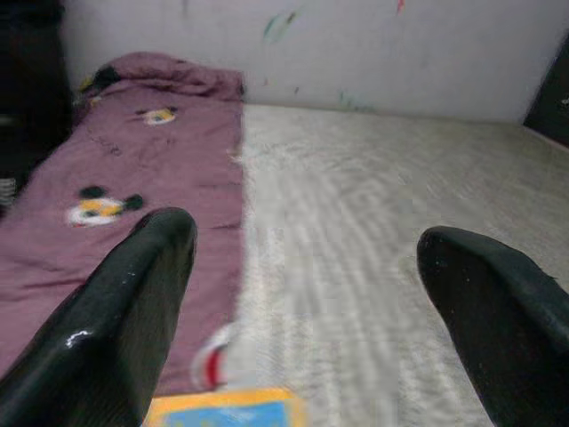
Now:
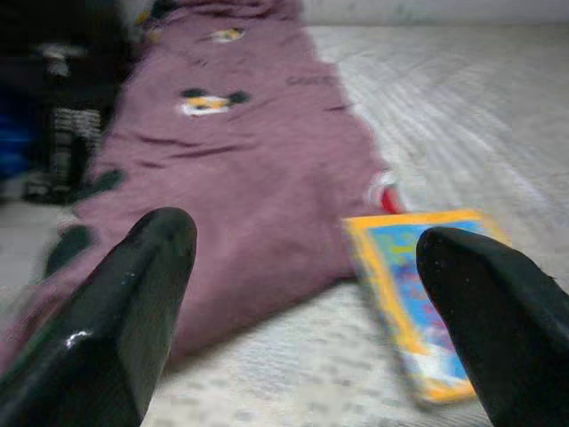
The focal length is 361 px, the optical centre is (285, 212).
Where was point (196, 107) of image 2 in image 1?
[85, 213]
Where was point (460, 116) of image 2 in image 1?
[342, 243]
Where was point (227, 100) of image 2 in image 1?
[120, 206]
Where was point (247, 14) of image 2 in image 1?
[188, 92]
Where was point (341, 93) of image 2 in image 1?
[236, 207]
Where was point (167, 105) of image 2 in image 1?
[57, 208]
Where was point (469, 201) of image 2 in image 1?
[299, 362]
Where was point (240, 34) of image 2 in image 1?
[172, 116]
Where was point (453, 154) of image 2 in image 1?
[313, 295]
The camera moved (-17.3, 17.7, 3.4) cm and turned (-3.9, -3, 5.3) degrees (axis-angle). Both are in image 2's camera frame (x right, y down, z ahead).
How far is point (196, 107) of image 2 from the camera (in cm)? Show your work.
Same point in image 1: (85, 213)
Lens distortion: small
With the camera's turn undone = (85, 213) rotated by (3.9, 3, -5.3) degrees = (109, 206)
Disparity in y = 206 − 107 = 99 px
Pixels from centre = 206 − 212 = -6 px
Depth = (focal length × move down − pixels from centre × move ahead) / disparity = (361 × 17.7 − (-6) × 3.4) / 99 = (6389.7 − (-20.4)) / 99 = 6410.1 / 99 = 64.7 cm
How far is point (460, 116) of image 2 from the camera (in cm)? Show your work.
Same point in image 1: (342, 243)
Lens distortion: small
With the camera's turn undone = (342, 243) rotated by (3.9, 3, -5.3) degrees = (363, 212)
Disparity in x = 363 − 460 = -97 px
Pixels from centre = 363 − 285 = 78 px
Depth = (focal length × move right − pixels from centre × move ahead) / disparity = (361 × (-17.3) − 78 × 3.4) / (-97) = (-6245.3 − 265.2) / (-97) = -6510.5 / (-97) = 67.1 cm
